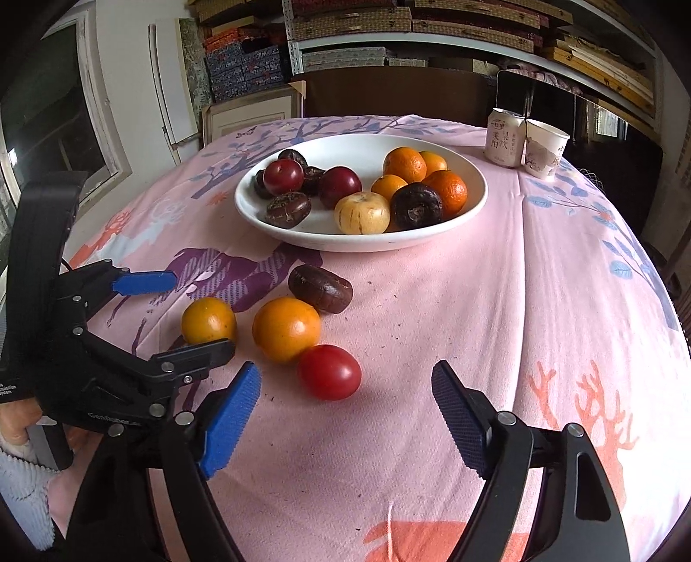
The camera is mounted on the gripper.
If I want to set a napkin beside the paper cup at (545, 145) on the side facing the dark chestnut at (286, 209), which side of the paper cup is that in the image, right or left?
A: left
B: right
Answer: A
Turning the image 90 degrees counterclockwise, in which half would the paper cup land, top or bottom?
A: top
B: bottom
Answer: A
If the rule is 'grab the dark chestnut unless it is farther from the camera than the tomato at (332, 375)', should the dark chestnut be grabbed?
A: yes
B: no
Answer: B
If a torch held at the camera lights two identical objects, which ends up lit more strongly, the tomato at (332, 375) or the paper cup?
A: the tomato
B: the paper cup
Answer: A
